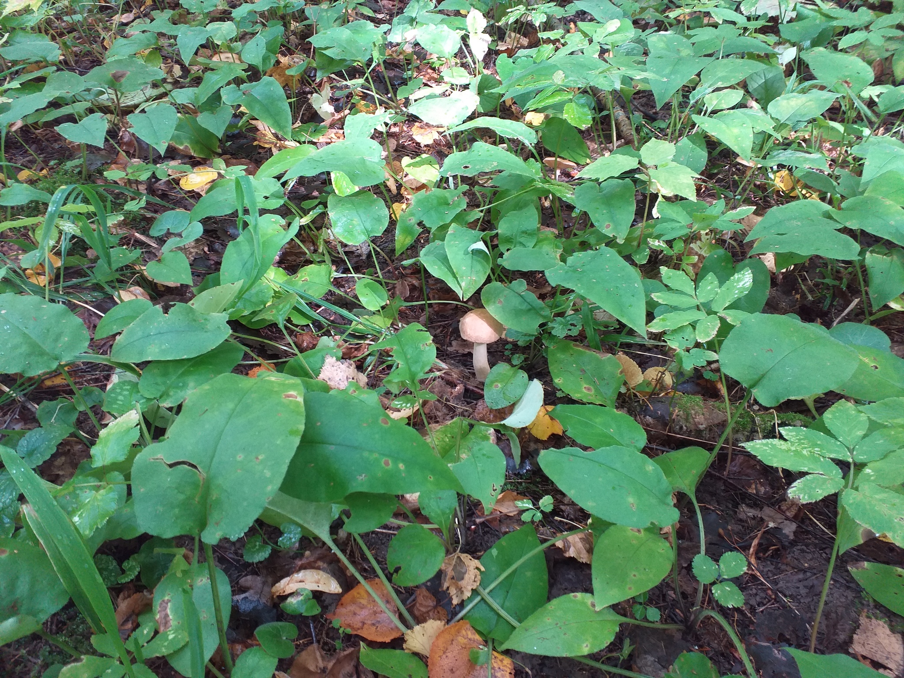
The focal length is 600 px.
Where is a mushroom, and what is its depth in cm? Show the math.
Position in the image: (480, 337)
Edges: (478, 308), (483, 381)
Apparent size = √((483 - 478)² + (381 - 308)²) = 73 px
Real size ≈ 7.7 cm
Depth = focal length × real size / apparent size = 600 × 7.7 / 73 = 63.3 cm
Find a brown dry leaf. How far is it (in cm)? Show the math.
Position in the image: (367, 613)
Edges: (343, 596), (398, 636)
Apparent size = √((398 - 343)² + (636 - 596)²) = 68 px
Real size ≈ 5.3 cm
Depth = focal length × real size / apparent size = 600 × 5.3 / 68 = 46.8 cm
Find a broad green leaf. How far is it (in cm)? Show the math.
Position in the image: (361, 452)
Edges: (299, 443), (500, 454)
Apparent size = √((500 - 299)² + (454 - 443)²) = 201 px
Real size ≈ 13.9 cm
Depth = focal length × real size / apparent size = 600 × 13.9 / 201 = 41.5 cm
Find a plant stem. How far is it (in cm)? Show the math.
Position in the image: (823, 595)
Edges: (810, 651), (837, 535)
Apparent size = √((837 - 810)² + (651 - 535)²) = 119 px
Real size ≈ 8.4 cm
Depth = focal length × real size / apparent size = 600 × 8.4 / 119 = 42.4 cm
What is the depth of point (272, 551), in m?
0.511
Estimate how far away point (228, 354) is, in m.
0.523
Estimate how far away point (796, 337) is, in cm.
47.9
